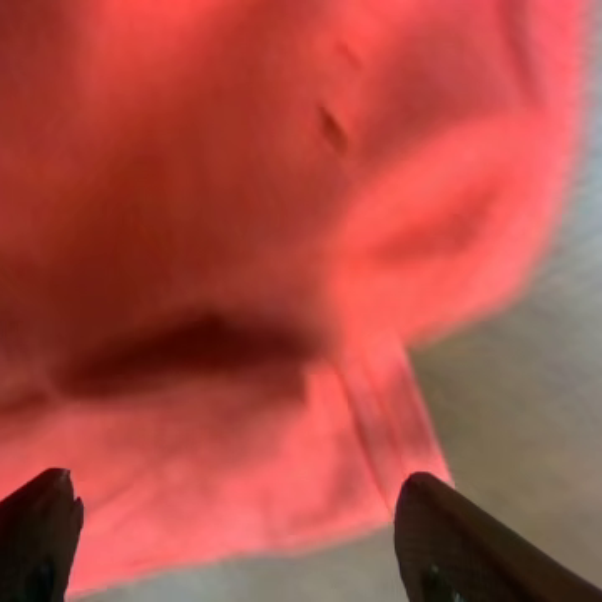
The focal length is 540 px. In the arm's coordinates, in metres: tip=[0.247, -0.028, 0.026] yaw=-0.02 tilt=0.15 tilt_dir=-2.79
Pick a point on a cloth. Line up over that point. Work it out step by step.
Cloth: pixel (158, 326)
Going straight down, the gripper lands at: (258, 377)
Gap right in the image ≈ -0.022 m
Gap up in the image ≈ 0.013 m
Image right, in the arm's axes = (cos(yaw), sin(yaw)) = (cos(-0.02), sin(-0.02)) = (1.000, -0.020)
Image up, in the arm's axes = (-sin(yaw), cos(yaw)) = (0.020, 1.000)
Move = gap right * image right + gap up * image up = -0.022 * (1.000, -0.020) + 0.013 * (0.020, 1.000) = (-0.022, 0.013) m
New position = tip + move = (0.247, -0.028) + (-0.022, 0.013) = (0.225, -0.015) m
Distance to move = sqrt((-0.022)^2 + 0.013^2) = 0.026 m
Lined up before the move (within 0.02 m)? 0.026 >= 0.02, so no
